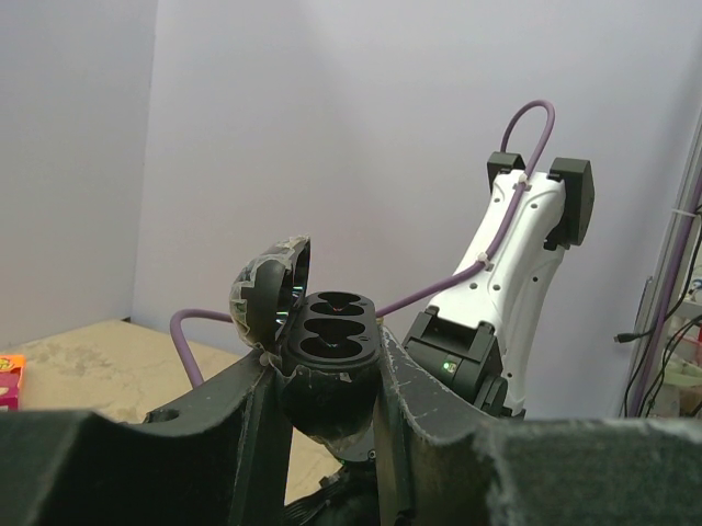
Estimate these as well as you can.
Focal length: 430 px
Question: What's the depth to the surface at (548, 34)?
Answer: 0.696 m

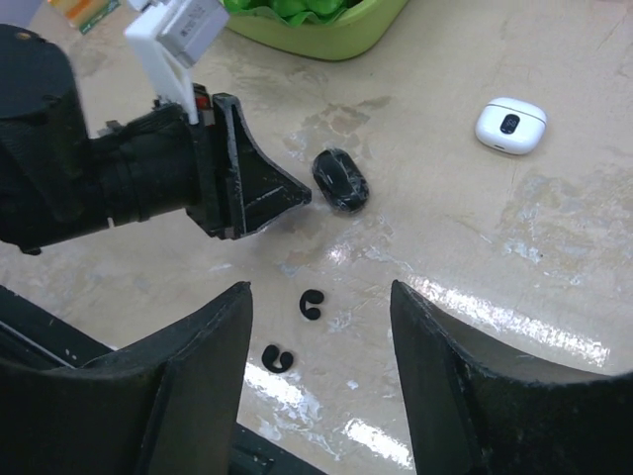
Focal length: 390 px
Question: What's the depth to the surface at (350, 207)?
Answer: 0.347 m

